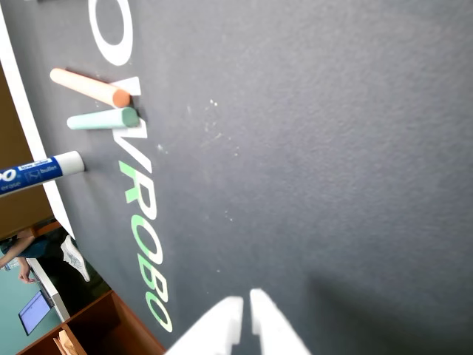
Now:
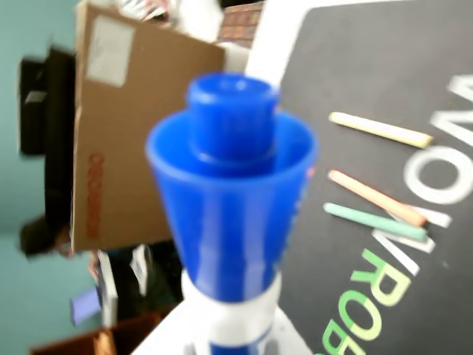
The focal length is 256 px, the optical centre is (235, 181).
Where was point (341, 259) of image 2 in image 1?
[113, 183]
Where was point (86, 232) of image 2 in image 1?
out of view
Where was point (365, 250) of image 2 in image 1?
[119, 162]
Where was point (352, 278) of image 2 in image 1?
[128, 201]
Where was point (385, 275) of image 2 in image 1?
[140, 185]
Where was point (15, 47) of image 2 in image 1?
out of view
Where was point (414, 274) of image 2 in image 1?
[150, 171]
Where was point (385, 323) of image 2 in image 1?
[160, 239]
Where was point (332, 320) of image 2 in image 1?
[138, 254]
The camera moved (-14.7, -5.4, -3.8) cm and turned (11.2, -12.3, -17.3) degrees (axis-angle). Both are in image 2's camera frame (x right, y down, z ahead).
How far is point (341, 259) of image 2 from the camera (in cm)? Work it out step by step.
Same point in image 1: (113, 183)
Lens distortion: small
Corrected for the turn = (113, 183) rotated by (-11.2, 12.3, 17.3) degrees = (171, 205)
Shift in x = 171 - 341 = -170 px
Pixels from centre = 171 - 235 = -64 px
Depth = (focal length * move right - pixels from centre * move ahead) / shift = (256 * (-14.7) - (-64) * (-3.8)) / (-170) = (-3763.2 - 243.2) / (-170) = -4006.4 / (-170) = 23.6 cm
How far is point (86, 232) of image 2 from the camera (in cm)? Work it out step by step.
Same point in image 1: out of view, so can't triangulate
Depth ~ 47.0 cm
